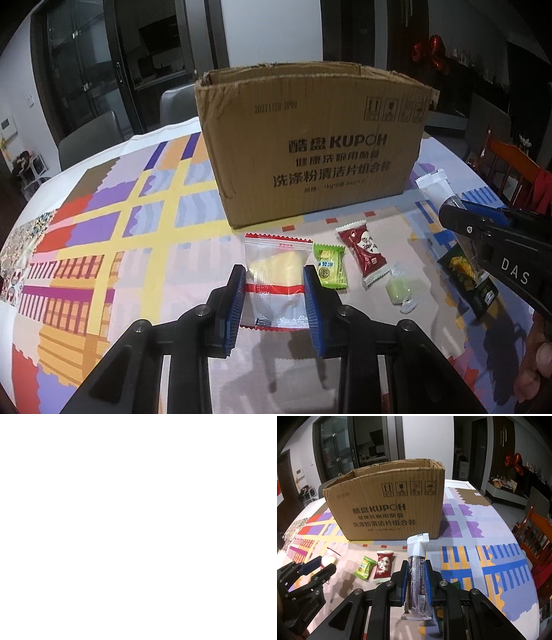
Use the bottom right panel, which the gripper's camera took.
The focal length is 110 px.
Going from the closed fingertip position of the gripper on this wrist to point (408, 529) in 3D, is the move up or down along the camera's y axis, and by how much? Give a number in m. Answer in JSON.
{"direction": "up", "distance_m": 0.047}

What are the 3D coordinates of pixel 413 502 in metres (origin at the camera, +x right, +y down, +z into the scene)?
(-0.005, -0.051, 0.164)

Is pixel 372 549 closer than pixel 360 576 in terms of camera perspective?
No

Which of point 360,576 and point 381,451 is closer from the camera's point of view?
point 360,576

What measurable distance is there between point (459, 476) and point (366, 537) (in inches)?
140.99

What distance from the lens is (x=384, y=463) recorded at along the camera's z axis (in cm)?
23.2

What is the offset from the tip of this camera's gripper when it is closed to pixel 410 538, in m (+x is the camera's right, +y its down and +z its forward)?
(-0.008, -0.032, 0.011)

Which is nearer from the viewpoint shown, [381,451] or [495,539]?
[495,539]

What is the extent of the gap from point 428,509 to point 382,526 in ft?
0.314

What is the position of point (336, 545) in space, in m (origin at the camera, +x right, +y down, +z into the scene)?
(-0.225, 0.030, 0.237)

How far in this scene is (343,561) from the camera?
7.93 inches

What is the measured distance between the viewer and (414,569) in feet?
0.353

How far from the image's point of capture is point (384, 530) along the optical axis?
0.212 meters

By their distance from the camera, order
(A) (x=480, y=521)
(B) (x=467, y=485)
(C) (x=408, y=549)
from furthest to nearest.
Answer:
(B) (x=467, y=485)
(A) (x=480, y=521)
(C) (x=408, y=549)

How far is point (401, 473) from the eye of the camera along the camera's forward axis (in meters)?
0.130

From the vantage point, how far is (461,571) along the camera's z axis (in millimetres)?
179

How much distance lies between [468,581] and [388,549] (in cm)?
17.6

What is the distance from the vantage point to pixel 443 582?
0.074 meters

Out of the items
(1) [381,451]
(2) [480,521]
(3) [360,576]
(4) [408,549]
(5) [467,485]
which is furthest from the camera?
(1) [381,451]

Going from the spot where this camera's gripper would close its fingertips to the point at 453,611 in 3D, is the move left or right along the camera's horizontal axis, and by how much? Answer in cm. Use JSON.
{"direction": "right", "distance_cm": 2.0}

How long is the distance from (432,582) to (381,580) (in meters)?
0.127

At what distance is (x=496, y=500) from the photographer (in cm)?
174.8

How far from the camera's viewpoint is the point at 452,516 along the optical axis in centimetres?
29.4

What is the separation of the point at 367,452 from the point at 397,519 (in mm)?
4004

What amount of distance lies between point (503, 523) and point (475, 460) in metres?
3.147

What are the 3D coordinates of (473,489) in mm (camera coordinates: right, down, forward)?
(301, -237, 459)

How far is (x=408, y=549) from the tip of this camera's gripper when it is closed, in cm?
2.1
